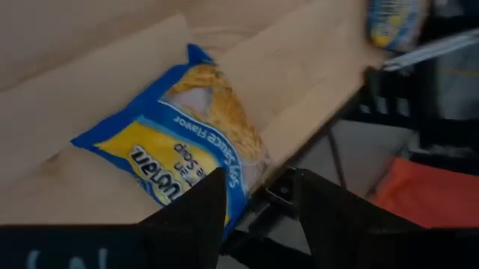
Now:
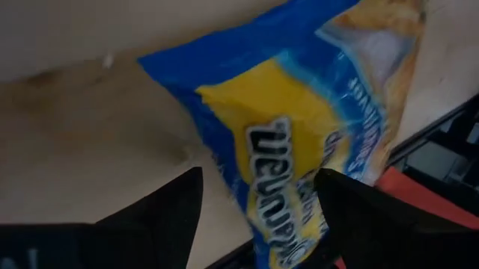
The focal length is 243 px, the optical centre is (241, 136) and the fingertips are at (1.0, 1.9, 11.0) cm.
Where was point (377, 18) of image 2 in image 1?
[190, 83]
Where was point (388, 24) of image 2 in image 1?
[198, 84]
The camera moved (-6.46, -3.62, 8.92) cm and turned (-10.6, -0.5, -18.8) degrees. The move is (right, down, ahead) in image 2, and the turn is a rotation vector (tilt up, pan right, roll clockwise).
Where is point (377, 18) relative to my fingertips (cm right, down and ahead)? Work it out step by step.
Same point in image 1: (190, 83)
Lens distortion: small
With the camera's turn undone = (190, 83) rotated by (10.6, 0.5, 18.8) degrees = (218, 20)
Shift in x = 218 - 377 = -159 px
Pixels from centre = 218 - 241 = -23 px
Depth = (focal length * move right - pixels from centre * move ahead) / shift = (243 * (-6.46) - (-23) * 8.92) / (-159) = (-1569.78 - (-205.16)) / (-159) = -1364.62 / (-159) = 8.6 cm
Right of the camera = (x - centre x) * depth / focal length = (377 - 241) * 8.6 / 243 = 4.8 cm
Down from the camera = (y - centre y) * depth / focal length = (18 - 136) * 8.6 / 243 = -4.2 cm
From the fingertips = (right, down, depth) - fingertips = (4.8, -4.2, 8.6) - (1.0, 1.9, 11.0) = (3.8, -6.1, -2.4) cm
Between the fingers? no
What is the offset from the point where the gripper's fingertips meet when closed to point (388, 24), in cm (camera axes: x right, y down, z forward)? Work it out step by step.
Same point in image 1: (198, 84)
Lens distortion: small
With the camera's turn undone = (198, 84) rotated by (10.6, 0.5, 18.8) degrees = (225, 24)
Shift in x = 225 - 388 = -163 px
Pixels from centre = 225 - 241 = -16 px
Depth = (focal length * move right - pixels from centre * move ahead) / shift = (243 * (-6.46) - (-16) * 8.92) / (-163) = (-1569.78 - (-142.72)) / (-163) = -1427.06 / (-163) = 8.8 cm
Right of the camera = (x - centre x) * depth / focal length = (388 - 241) * 8.8 / 243 = 5.3 cm
Down from the camera = (y - centre y) * depth / focal length = (24 - 136) * 8.8 / 243 = -4.1 cm
From the fingertips = (right, down, depth) - fingertips = (5.3, -4.1, 8.8) - (1.0, 1.9, 11.0) = (4.3, -6.0, -2.2) cm
Between the fingers? no
